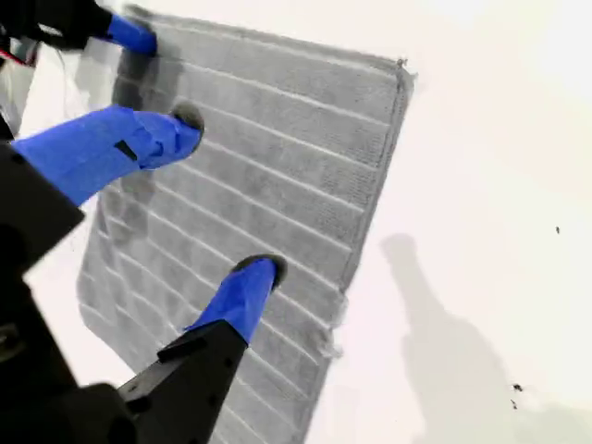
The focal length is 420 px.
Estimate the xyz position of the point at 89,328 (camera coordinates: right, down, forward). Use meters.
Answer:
(-0.217, 0.111, 0.433)

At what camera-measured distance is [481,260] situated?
20.6cm

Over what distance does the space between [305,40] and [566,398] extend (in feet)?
0.78

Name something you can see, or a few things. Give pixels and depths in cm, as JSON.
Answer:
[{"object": "striped towel", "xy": [305, 140], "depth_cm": 26.7}, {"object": "table", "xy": [481, 184], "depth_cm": 20.5}]

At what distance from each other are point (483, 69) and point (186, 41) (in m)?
0.24

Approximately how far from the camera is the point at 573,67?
0.18m

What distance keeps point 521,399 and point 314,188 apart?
155mm

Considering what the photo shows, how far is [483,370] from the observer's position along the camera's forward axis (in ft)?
0.68

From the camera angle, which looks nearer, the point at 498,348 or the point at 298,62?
the point at 498,348

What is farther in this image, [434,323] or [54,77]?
[54,77]

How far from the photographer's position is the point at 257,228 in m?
0.29

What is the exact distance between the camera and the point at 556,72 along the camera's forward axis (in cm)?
18.5

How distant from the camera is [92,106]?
43.4 centimetres

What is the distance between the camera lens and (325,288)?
26.0cm

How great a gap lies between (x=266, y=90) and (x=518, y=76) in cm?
15.6

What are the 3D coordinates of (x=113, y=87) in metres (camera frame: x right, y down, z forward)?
(-0.182, -0.131, 0.410)

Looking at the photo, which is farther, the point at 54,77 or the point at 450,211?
the point at 54,77

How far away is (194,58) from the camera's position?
33.3 centimetres
